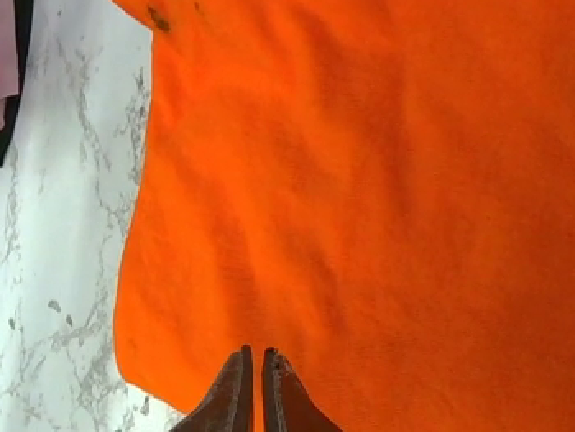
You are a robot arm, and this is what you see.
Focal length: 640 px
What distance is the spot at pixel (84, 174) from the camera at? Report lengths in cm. That's 39.1 cm.
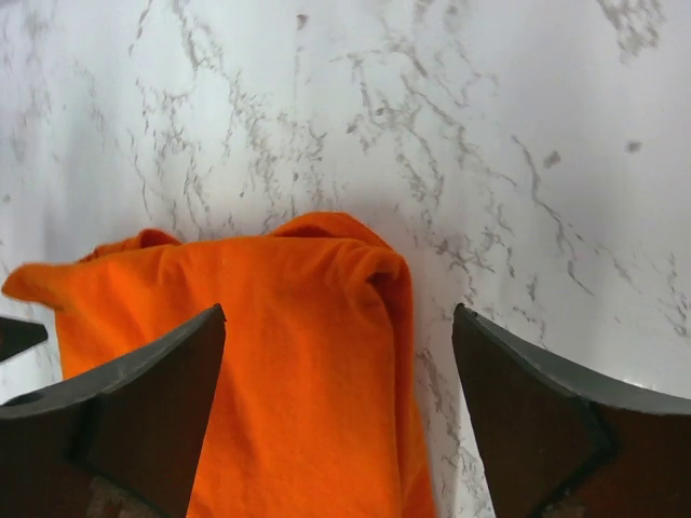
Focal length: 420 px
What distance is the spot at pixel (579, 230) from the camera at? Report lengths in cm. That's 16.2 cm.
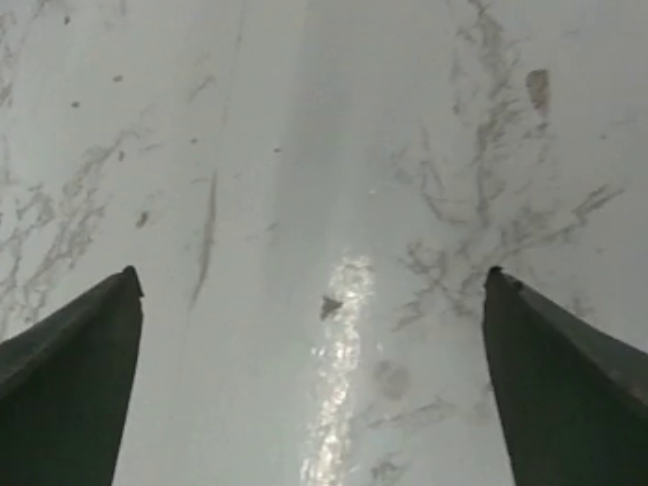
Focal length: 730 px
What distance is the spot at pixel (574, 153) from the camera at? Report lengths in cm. That's 22.6 cm.
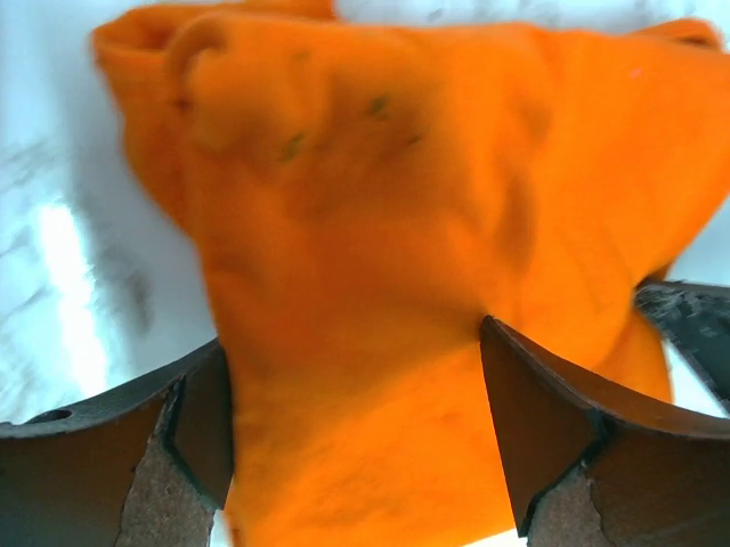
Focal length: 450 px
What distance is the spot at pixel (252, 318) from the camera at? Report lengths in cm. That's 12.3 cm.
